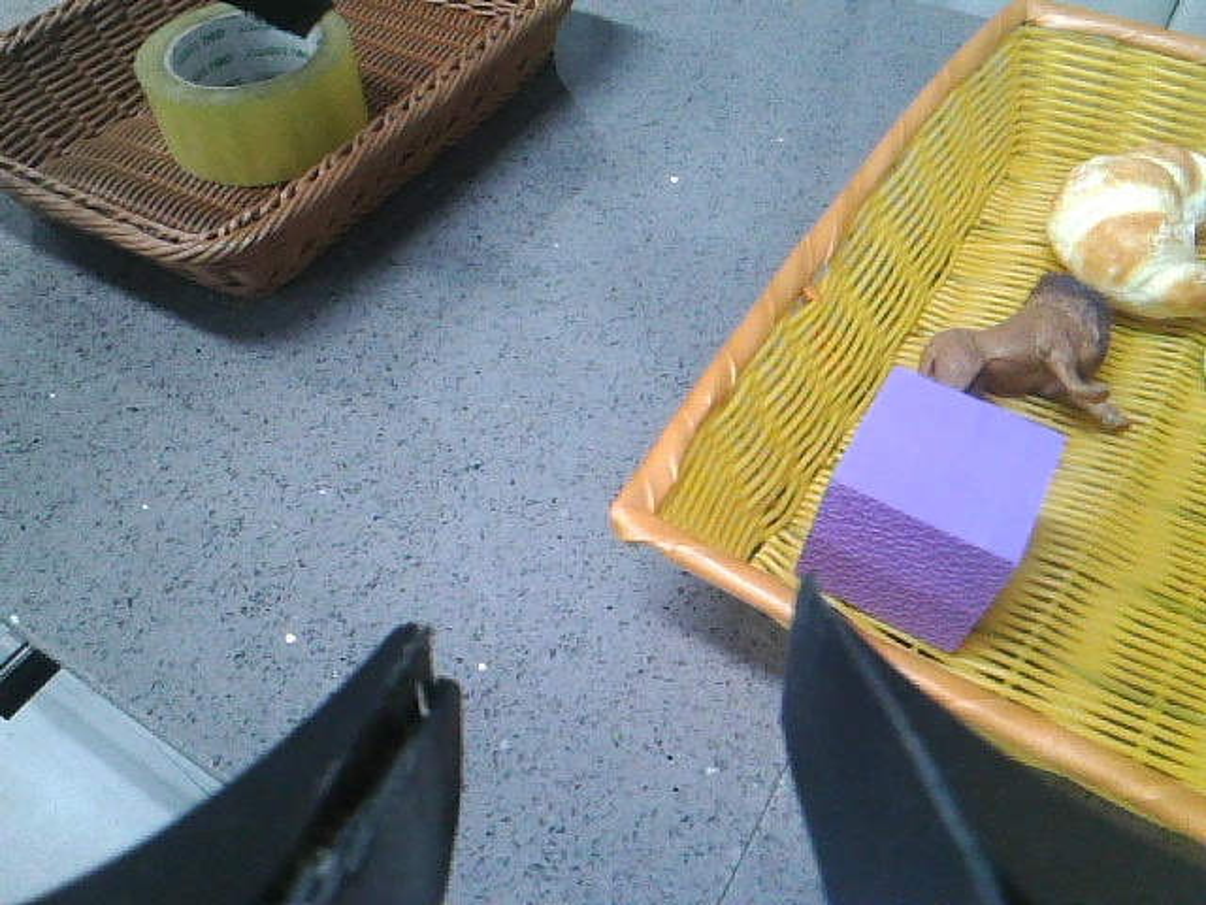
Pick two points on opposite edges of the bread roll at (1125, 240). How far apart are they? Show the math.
True size ≈ 7.1 cm
Edge pixels: (1125, 153), (1125, 312)
Size in pixels = 312 - 153 = 159 px
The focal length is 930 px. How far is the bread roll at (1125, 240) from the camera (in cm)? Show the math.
Depth = focal length × true size / size in pixels = 930 × 7.1 / 159 = 41.5 cm
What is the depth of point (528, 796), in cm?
30.8
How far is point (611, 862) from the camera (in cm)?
29.5
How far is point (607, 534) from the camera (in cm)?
37.2
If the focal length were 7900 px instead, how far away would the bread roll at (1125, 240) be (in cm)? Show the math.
Depth = focal length × true size / size in pixels = 7900 × 7.1 / 159 = 352.8 cm
